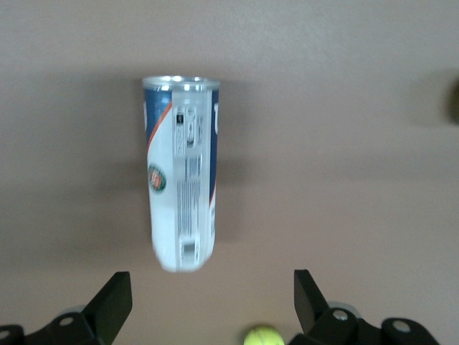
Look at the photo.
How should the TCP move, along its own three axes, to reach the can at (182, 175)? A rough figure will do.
3 centimeters to the left, 5 centimeters up, 11 centimeters forward
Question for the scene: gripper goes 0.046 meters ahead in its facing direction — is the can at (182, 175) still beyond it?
yes
